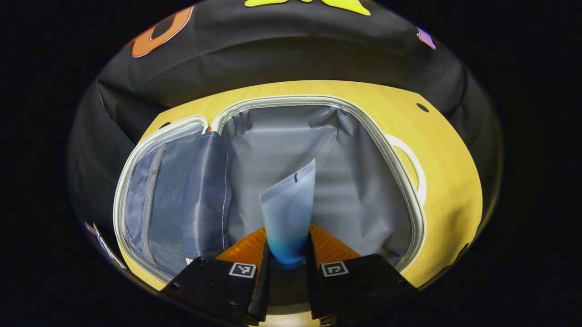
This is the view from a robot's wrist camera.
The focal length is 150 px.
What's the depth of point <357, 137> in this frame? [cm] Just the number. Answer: 18.5
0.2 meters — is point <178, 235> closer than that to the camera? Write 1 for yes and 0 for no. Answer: 1
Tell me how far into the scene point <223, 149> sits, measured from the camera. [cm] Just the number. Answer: 16.1
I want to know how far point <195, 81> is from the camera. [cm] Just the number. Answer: 28.8
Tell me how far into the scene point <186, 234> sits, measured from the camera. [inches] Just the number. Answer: 3.5
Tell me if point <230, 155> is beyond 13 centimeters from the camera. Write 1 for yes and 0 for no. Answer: 1
